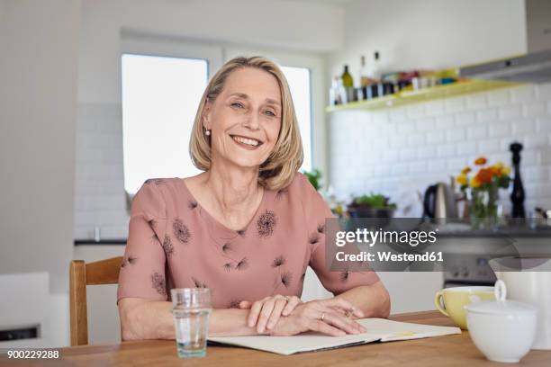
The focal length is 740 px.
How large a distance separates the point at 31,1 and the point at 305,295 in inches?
71.0

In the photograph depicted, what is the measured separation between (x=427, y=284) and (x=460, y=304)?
98.3 inches

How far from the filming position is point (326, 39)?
19.4ft

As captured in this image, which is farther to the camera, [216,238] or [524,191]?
[524,191]

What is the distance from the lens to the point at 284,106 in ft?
6.28

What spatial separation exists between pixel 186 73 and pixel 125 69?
47 cm

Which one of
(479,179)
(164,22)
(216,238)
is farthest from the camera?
(164,22)

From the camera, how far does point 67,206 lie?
4.03 m

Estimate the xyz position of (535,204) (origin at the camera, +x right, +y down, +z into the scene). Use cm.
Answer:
(154, 13, 439)

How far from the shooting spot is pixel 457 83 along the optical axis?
15.1 ft

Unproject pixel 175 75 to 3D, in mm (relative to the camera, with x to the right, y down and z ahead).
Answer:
(-723, -781, 5348)

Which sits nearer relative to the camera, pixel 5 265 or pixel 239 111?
pixel 239 111

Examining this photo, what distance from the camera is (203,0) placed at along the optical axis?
530cm

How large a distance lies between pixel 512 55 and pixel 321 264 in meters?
3.09

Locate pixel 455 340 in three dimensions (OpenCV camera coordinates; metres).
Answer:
(0.31, 0.27, 1.28)

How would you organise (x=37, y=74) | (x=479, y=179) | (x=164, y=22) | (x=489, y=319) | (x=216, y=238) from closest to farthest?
(x=489, y=319)
(x=216, y=238)
(x=37, y=74)
(x=479, y=179)
(x=164, y=22)

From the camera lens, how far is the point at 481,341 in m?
1.07

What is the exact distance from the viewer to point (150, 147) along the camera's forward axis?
5227 mm

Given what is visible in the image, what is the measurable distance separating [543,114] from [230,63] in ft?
9.67

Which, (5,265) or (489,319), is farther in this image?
(5,265)

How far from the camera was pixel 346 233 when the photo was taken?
190 cm

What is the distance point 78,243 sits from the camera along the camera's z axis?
4.14m

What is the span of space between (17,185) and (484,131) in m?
2.82
